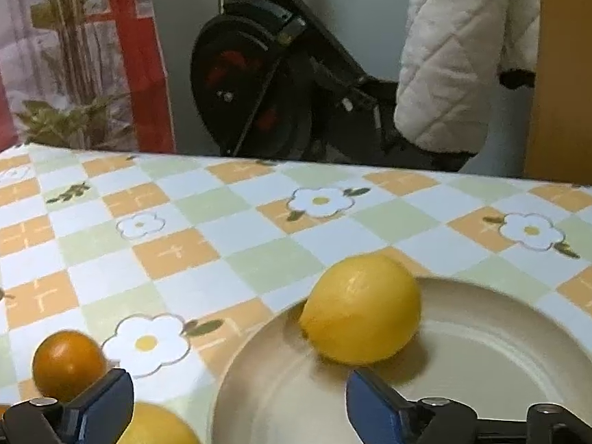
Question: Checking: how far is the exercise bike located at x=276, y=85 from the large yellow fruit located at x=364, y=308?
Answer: 1090 millimeters

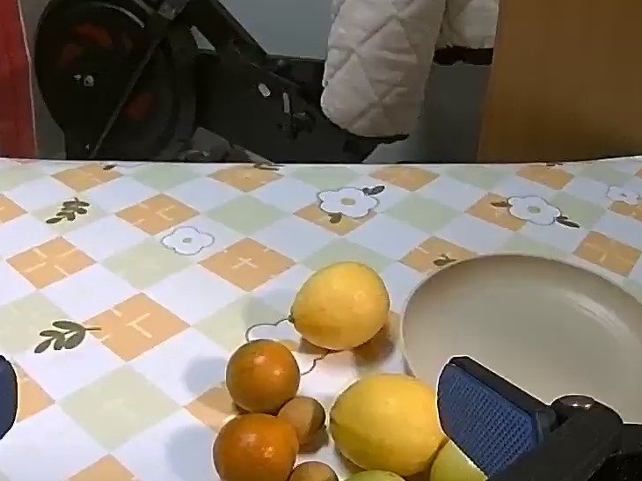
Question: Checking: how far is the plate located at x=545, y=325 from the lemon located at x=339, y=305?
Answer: 160 millimeters

